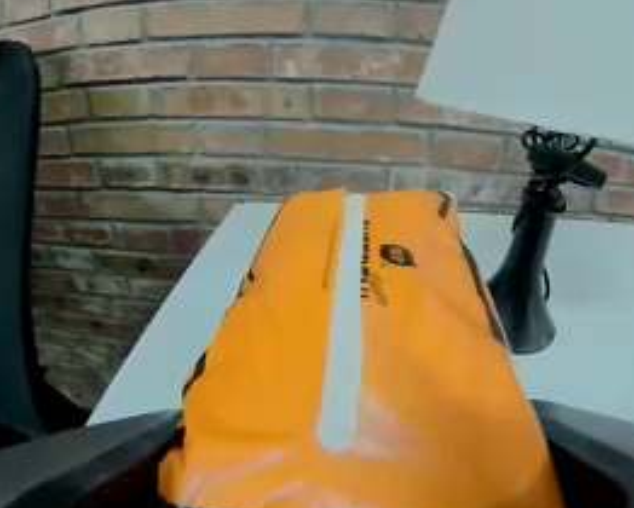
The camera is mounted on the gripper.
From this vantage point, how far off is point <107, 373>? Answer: It's roughly 85.6 cm from the lens.
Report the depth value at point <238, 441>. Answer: It's roughly 9.1 cm from the lens.
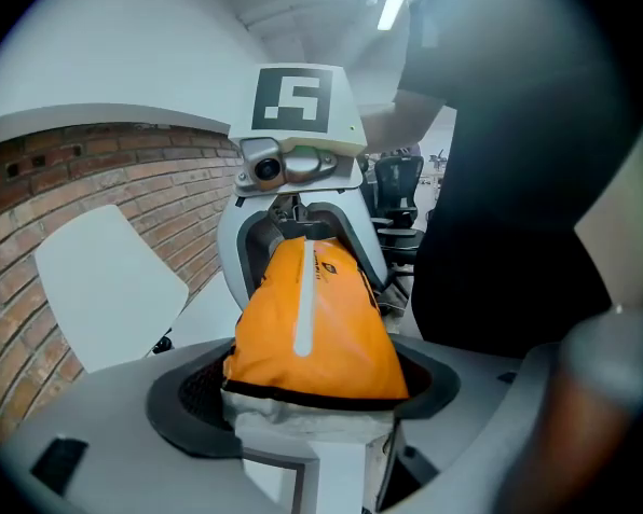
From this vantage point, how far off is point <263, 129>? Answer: It's roughly 8.5 cm from the lens.
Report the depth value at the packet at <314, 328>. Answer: It's roughly 9.4 cm from the lens.
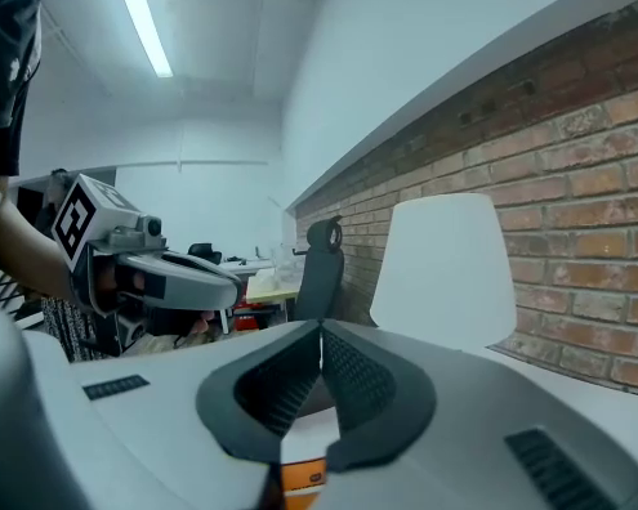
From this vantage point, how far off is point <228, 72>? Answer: It's roughly 174.6 cm from the lens.
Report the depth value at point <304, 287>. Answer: It's roughly 111.0 cm from the lens.
